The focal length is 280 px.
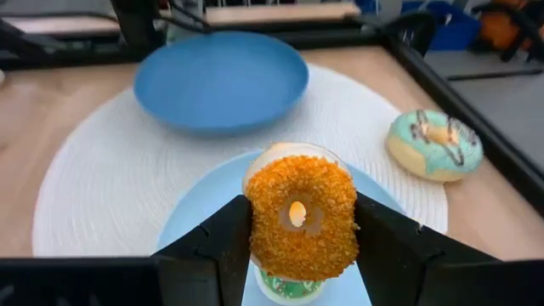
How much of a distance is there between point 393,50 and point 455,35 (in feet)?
6.937

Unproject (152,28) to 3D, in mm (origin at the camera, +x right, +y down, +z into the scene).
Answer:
(-165, -173, 374)

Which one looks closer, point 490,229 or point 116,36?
point 490,229

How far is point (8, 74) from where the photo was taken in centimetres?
36.0

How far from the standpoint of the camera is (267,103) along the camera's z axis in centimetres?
31.5

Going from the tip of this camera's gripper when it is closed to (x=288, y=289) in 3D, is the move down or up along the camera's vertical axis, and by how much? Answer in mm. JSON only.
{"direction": "down", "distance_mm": 64}

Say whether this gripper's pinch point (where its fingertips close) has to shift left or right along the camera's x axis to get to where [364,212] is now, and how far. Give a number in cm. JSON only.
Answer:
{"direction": "right", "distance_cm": 1.8}

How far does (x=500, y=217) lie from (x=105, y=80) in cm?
45.1

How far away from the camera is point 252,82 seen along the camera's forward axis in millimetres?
341

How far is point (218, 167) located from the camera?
0.236 m

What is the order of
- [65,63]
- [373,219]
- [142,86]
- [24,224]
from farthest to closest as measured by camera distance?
1. [65,63]
2. [142,86]
3. [24,224]
4. [373,219]

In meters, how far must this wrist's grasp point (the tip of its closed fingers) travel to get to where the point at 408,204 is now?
0.166

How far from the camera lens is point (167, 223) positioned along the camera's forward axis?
0.663ft

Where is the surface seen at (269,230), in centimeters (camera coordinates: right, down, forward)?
(-0.1, 2.4, 8.5)

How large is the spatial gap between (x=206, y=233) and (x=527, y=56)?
2857mm

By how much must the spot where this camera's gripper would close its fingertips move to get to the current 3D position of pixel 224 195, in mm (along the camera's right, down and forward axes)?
(-52, 17, 127)

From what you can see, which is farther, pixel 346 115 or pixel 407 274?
pixel 346 115

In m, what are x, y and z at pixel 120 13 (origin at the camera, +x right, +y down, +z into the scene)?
(-0.197, -0.182, 0.350)

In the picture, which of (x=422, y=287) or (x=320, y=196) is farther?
(x=320, y=196)

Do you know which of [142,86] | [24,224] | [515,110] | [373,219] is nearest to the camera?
[373,219]

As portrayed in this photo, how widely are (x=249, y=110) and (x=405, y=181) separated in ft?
0.575

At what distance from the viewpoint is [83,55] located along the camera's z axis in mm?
366

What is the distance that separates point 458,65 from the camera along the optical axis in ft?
6.477

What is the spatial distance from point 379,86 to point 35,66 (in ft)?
1.499

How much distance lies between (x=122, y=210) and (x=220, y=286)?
0.200 m

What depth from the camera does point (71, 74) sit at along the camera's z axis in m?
0.362

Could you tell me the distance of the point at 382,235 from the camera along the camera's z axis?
0.251ft
